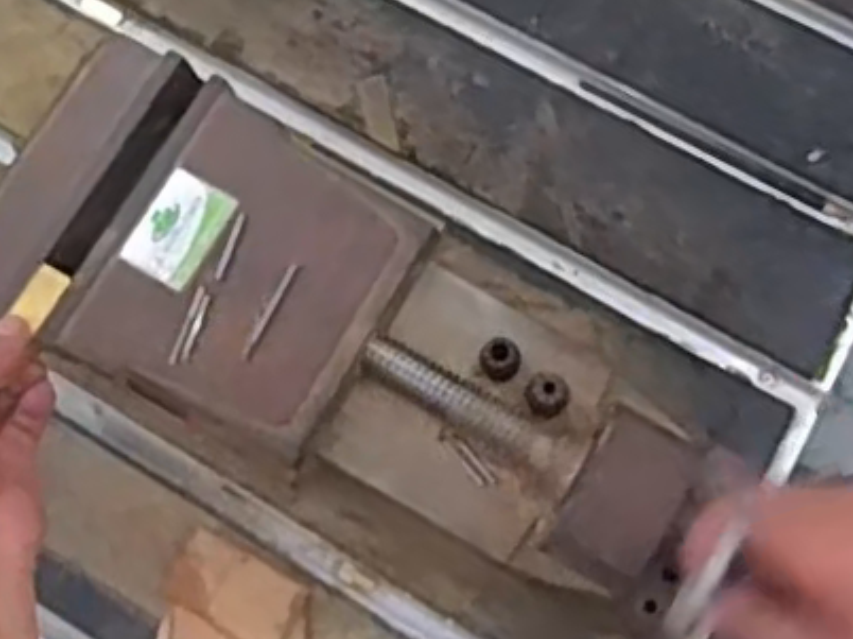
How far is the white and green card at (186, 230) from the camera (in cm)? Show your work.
Opposite edges: (207, 182), (145, 277)
Actual size ~ 5.4 cm
Size in the image = sqrt((207 - 145)**2 + (277 - 182)**2) = 113 px
Focal length ~ 1220 px
Depth = focal length * actual size / size in the image = 1220 * 5.4 / 113 = 58.3 cm
